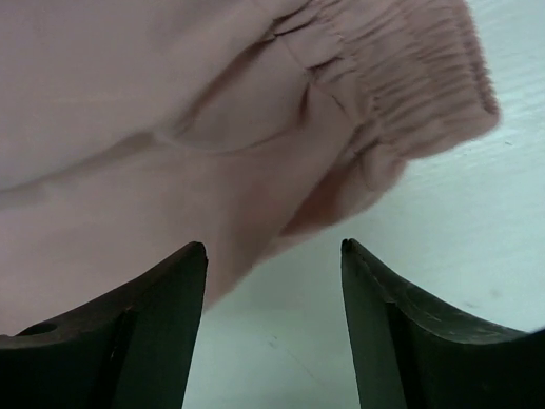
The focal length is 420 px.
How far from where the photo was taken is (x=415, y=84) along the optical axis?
14.3 cm

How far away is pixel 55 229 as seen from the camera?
0.682 ft

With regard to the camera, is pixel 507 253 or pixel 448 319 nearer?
pixel 448 319

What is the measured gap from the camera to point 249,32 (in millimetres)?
145

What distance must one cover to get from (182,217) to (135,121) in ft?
0.172

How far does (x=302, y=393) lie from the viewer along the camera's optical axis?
0.244 metres

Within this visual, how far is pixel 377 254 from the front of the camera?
7.30 inches

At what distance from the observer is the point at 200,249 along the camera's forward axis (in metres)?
0.143

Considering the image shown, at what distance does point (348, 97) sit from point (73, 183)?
12.8 cm

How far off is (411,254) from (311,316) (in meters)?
0.062

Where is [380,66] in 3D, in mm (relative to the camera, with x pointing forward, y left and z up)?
(143, -38, 48)

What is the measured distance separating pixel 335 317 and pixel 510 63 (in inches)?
5.37

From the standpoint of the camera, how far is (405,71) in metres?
0.141

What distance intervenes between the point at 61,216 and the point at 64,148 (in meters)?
0.055

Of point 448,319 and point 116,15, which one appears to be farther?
point 116,15

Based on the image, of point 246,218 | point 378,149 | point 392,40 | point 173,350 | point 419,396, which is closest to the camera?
point 419,396

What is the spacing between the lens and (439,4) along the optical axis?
12.9 cm

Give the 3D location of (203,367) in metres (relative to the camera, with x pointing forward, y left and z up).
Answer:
(0.248, 0.040, -0.096)

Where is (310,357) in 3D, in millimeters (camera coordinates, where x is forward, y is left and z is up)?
(227, -21, -83)

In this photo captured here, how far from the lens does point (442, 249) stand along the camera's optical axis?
0.178 meters

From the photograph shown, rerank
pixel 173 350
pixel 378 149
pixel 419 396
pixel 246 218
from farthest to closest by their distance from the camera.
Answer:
pixel 246 218
pixel 378 149
pixel 173 350
pixel 419 396

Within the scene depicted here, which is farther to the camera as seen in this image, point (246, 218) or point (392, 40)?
point (246, 218)

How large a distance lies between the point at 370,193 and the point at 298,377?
127 millimetres
